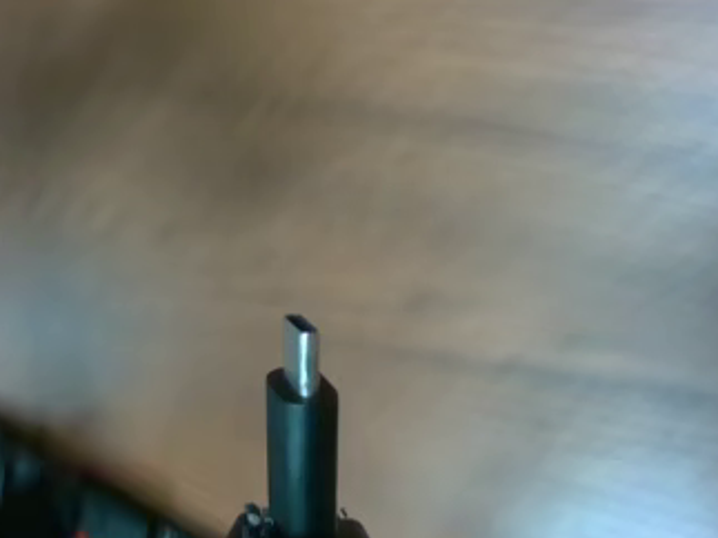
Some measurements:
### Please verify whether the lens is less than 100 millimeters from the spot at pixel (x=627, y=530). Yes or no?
no

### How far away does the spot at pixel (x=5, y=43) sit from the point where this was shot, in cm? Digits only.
51.9

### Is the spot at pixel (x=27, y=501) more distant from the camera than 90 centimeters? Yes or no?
no

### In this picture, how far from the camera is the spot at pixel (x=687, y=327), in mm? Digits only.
305

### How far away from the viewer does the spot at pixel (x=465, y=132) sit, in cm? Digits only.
34.1

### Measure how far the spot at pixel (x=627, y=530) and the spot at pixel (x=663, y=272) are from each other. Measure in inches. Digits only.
4.8

